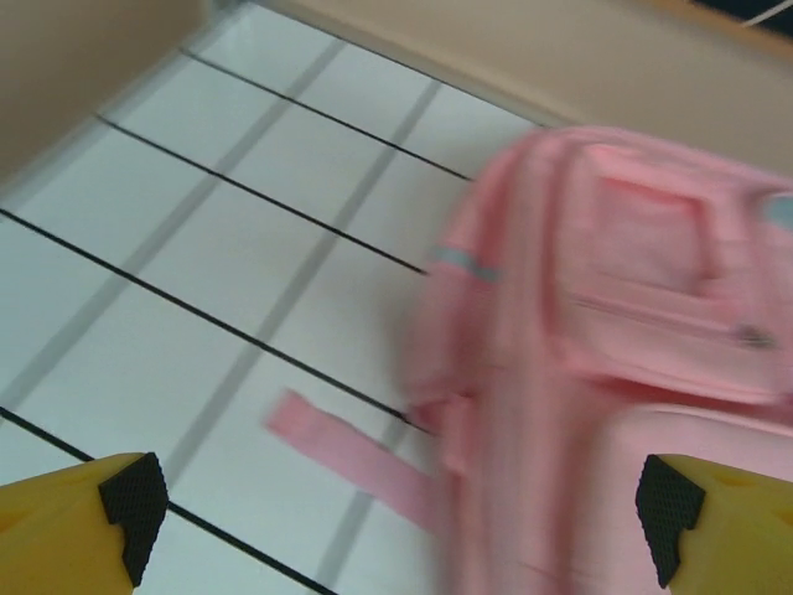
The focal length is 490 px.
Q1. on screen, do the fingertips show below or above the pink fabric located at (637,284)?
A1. below

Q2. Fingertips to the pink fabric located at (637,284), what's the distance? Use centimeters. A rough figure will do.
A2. 21 centimetres

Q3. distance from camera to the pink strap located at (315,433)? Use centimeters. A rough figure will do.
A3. 28 centimetres

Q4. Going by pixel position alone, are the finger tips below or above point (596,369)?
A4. below

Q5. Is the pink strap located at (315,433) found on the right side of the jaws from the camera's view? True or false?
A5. false

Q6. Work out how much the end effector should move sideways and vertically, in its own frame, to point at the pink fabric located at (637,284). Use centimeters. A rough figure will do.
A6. 13 centimetres to the right, 3 centimetres down

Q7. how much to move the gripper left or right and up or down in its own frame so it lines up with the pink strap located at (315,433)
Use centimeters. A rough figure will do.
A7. 5 centimetres to the left, 12 centimetres down

